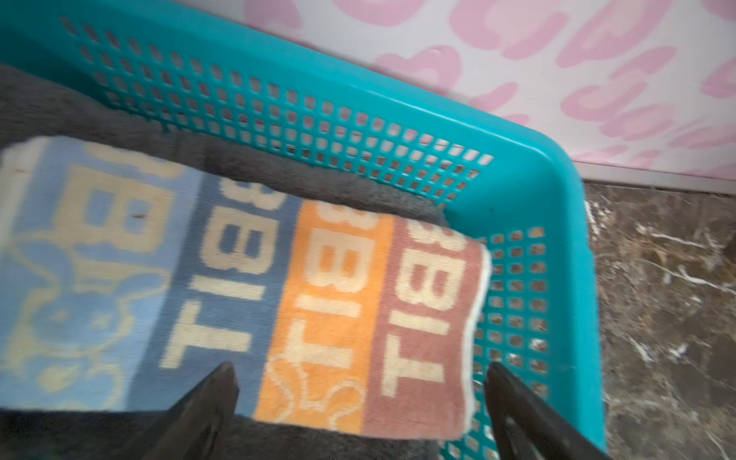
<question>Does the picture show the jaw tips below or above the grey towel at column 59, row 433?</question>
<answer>above</answer>
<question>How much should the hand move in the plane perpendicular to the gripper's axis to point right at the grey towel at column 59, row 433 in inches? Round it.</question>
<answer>6 left; 2 down</answer>
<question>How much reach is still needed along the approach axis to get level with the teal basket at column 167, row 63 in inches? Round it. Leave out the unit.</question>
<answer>4</answer>
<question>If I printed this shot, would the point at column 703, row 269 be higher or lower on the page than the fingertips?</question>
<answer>higher</answer>
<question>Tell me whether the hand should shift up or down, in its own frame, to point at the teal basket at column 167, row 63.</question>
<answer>up</answer>
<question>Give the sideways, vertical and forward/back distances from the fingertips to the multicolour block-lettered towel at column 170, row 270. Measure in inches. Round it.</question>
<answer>4 left; 0 up; 2 forward</answer>
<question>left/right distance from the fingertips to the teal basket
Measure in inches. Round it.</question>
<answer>4 left</answer>
